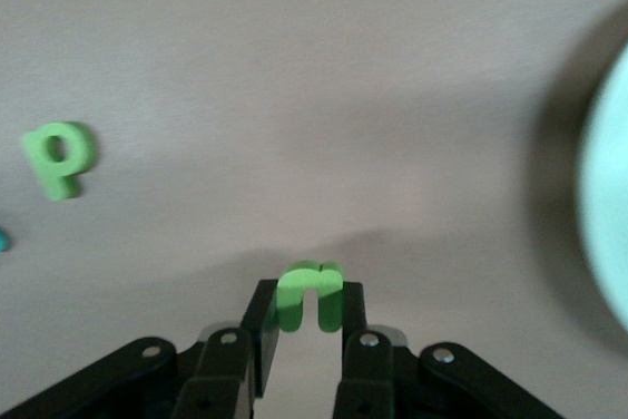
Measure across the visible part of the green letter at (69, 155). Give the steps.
Actual size ≈ 2.6 cm
Edge pixels: (34, 173), (93, 143)
Size in the image = √((93 − 34)² + (173 − 143)²) = 66 px
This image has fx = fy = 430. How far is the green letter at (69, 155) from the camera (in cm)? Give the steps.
Distance = focal length × actual size / size in the image = 430 × 2.6 / 66 = 16.9 cm
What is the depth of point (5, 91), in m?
0.18
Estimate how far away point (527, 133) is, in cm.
19.3
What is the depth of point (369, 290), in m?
0.20
